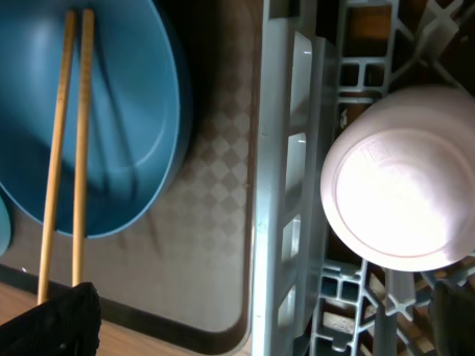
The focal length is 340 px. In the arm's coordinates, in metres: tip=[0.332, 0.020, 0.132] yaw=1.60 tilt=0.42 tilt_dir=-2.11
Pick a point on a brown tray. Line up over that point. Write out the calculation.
Brown tray: at (168, 269)
Going straight down, the gripper lands at: (320, 216)
Error right in the image ≈ -0.135 m
Error up in the image ≈ -0.076 m
Image right, in the arm's axes = (cos(yaw), sin(yaw)) = (cos(1.60), sin(1.60)) = (-0.029, 1.000)
Image up, in the arm's axes = (-sin(yaw), cos(yaw)) = (-1.000, -0.029)
Move = error right × image right + error up × image up = -0.135 × (-0.029, 1.000) + (-0.076) × (-1.000, -0.029) = (0.080, -0.133) m
Goal = tip + move = (0.332, 0.020) + (0.080, -0.133) = (0.412, -0.113) m
Length of the move = √(0.080² + (-0.133)²) = 0.155 m
Already lined up (within 0.02 m)? 0.155 ≥ 0.02, so no
